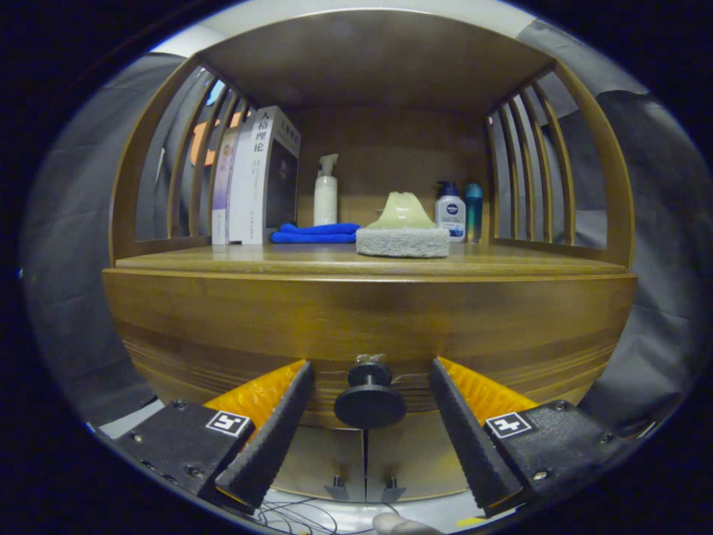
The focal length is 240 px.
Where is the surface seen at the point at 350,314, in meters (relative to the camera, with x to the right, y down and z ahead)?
(-0.004, 0.031, 0.137)

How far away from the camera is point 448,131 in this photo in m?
0.429

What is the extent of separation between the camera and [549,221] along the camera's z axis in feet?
0.850

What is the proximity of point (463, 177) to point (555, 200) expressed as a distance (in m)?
0.238

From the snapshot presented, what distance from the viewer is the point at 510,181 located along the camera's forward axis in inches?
13.88

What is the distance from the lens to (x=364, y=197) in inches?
18.56

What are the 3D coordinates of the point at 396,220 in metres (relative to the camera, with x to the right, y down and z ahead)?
(0.029, -0.040, 0.170)

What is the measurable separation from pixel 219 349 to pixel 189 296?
5.1cm

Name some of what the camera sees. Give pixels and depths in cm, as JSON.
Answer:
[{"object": "pump bottle", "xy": [451, 209], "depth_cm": 42.8}, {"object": "drawer knob", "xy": [370, 398], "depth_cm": 10.4}, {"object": "white spray bottle", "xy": [325, 192], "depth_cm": 42.8}, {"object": "counter", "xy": [208, 261], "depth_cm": 14.9}, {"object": "pale sponge block", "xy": [402, 241], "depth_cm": 16.5}, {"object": "folded blue cloth", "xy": [317, 230], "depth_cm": 34.4}]

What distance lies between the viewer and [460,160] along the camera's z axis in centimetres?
44.0

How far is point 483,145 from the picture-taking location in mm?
425

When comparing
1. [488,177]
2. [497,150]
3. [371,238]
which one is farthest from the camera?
[488,177]

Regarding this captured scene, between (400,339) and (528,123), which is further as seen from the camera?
(528,123)

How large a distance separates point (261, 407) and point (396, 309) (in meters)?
0.096

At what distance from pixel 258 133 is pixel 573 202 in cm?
48.0

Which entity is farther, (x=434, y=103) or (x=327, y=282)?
(x=434, y=103)

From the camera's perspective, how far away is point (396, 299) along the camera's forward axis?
13.4cm

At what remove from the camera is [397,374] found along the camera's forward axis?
142 mm
